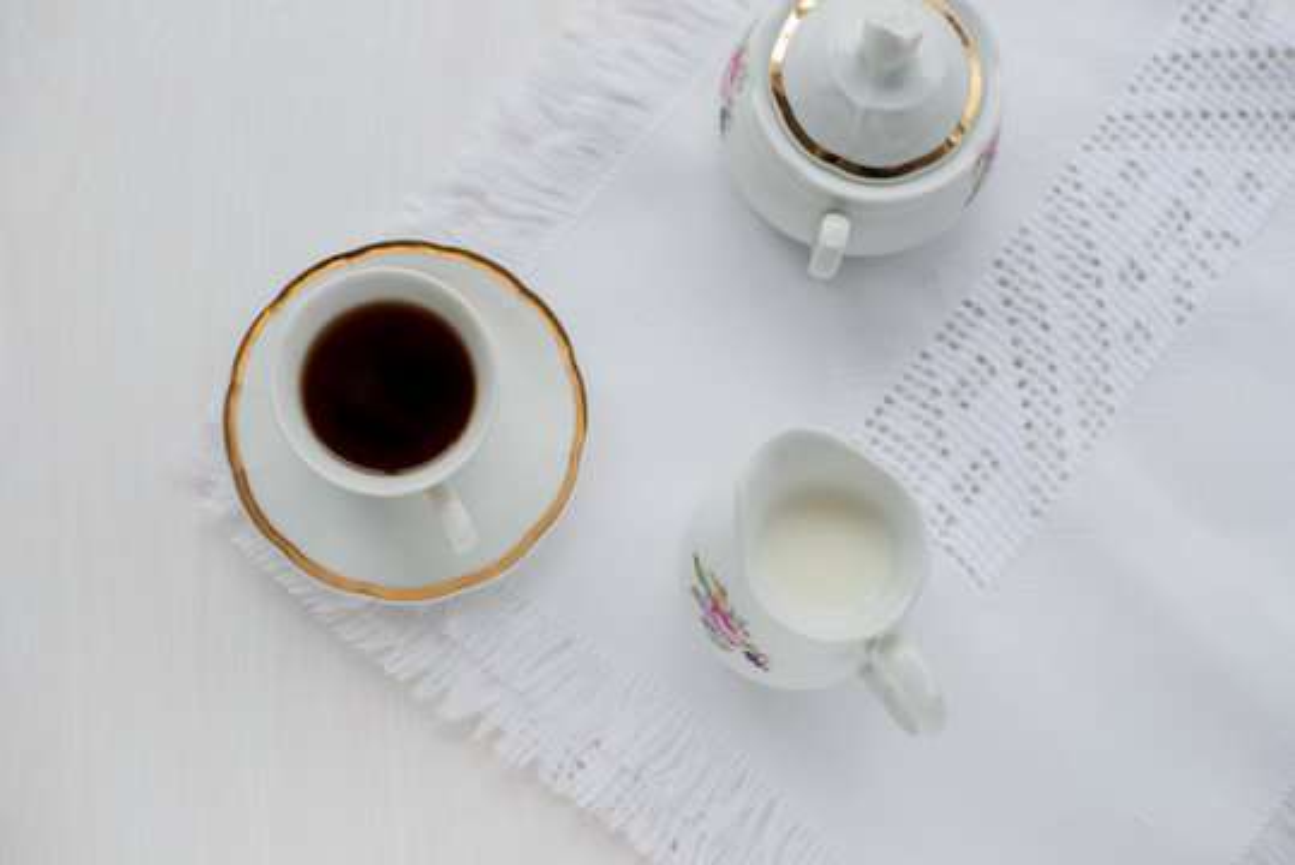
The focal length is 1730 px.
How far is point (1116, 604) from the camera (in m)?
0.70
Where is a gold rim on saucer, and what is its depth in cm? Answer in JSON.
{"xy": [354, 582], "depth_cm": 67.0}
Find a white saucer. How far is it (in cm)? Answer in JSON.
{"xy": [484, 486], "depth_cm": 67.3}
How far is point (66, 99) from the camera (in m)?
0.71
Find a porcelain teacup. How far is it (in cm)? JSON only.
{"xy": [351, 472], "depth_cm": 62.6}
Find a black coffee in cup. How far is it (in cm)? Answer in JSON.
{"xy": [388, 385], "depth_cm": 65.8}
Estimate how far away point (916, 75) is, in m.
0.61
